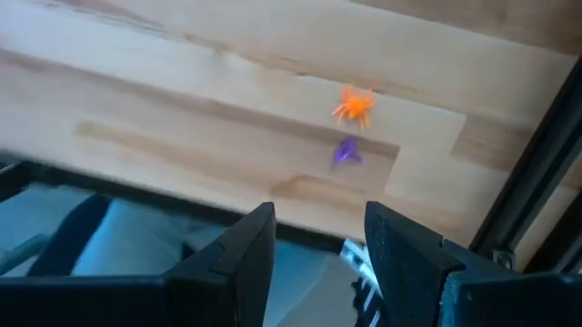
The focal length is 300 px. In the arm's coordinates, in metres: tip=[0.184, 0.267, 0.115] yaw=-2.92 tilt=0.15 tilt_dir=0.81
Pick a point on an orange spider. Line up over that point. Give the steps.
Orange spider: at (356, 104)
Spot straight below the gripper: (331, 115)
Offset right in the picture ≈ 0.018 m
Offset up in the picture ≈ 0.009 m
Picture right, in the arm's axes = (cos(yaw), sin(yaw)) = (cos(-2.92), sin(-2.92)) = (-0.976, -0.220)
Picture up, in the arm's axes = (-sin(yaw), cos(yaw)) = (0.220, -0.976)
Move = offset right * picture right + offset up * picture up = 0.018 * (-0.976, -0.220) + 0.009 * (0.220, -0.976) = (-0.016, -0.013) m
New position = tip + move = (0.184, 0.267) + (-0.016, -0.013) = (0.168, 0.254) m
Distance to move = sqrt((-0.016)^2 + (-0.013)^2) = 0.021 m
Already lined up (within 0.02 m)? 0.021 >= 0.02, so no
